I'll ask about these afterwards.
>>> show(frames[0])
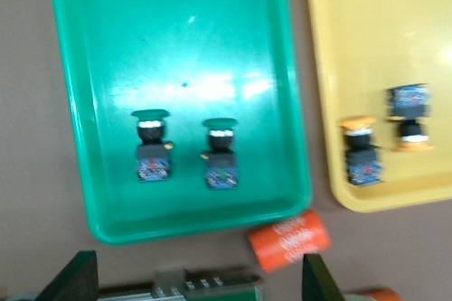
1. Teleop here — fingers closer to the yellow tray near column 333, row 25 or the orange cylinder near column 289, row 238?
orange cylinder
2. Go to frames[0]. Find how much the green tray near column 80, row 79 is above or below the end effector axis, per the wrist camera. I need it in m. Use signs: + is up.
+0.094
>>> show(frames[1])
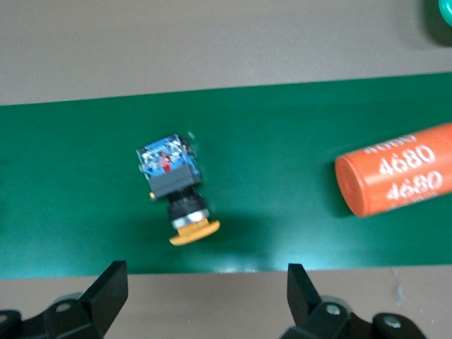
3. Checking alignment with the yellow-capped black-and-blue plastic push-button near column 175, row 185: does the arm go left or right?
left
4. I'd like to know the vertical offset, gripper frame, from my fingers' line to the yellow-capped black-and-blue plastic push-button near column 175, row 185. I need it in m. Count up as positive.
+0.044
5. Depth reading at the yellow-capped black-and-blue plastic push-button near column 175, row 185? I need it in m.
0.202
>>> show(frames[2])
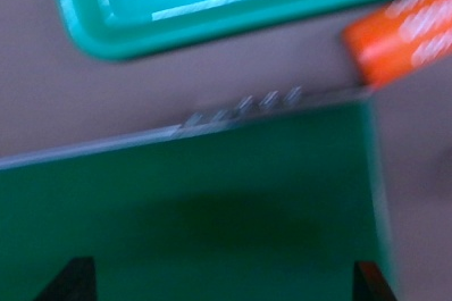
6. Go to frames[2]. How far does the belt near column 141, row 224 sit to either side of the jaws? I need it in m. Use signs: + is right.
-0.057
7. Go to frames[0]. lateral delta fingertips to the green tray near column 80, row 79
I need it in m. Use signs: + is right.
-0.148
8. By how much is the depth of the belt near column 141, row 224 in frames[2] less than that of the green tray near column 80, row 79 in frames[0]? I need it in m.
0.126
